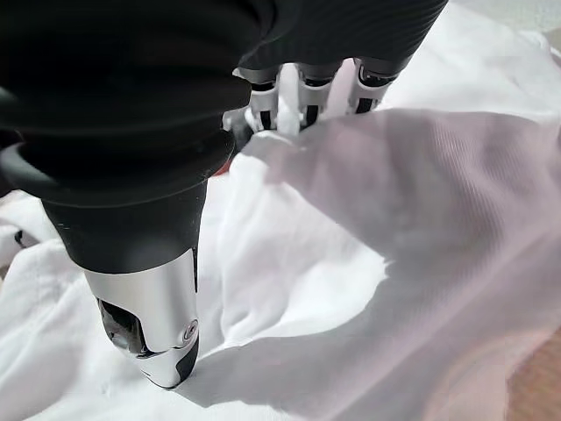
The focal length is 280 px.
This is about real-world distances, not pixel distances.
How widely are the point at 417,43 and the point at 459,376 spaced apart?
0.100 metres

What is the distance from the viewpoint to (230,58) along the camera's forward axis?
48mm

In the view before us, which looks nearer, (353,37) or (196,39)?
(196,39)

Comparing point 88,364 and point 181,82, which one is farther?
point 88,364

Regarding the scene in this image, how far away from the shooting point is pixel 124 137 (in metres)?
0.042

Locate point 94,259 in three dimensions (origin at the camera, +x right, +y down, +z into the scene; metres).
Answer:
(-0.035, 0.007, 0.055)

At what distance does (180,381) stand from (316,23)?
0.112 meters

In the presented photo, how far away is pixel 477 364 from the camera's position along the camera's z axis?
8.3 centimetres

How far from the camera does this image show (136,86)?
3.8 centimetres

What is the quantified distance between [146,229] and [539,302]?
4.39 inches

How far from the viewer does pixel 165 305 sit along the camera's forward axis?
0.066 metres

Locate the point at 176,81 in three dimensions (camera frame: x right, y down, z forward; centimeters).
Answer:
(-1.4, -2.1, 4.1)

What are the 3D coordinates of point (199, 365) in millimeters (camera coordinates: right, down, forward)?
(-27, 55, 107)

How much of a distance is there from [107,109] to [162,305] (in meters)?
0.045

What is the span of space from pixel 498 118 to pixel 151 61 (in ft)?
0.371

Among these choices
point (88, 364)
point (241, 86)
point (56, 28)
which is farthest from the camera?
point (88, 364)

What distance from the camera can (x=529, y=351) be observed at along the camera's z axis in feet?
0.267

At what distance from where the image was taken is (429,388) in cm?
8.1

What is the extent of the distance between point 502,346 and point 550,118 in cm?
10.2

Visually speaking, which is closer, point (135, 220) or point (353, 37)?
point (135, 220)

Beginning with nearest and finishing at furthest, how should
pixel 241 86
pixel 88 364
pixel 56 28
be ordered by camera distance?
pixel 56 28 < pixel 241 86 < pixel 88 364

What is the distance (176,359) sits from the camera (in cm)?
8.1

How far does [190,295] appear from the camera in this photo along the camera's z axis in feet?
0.233
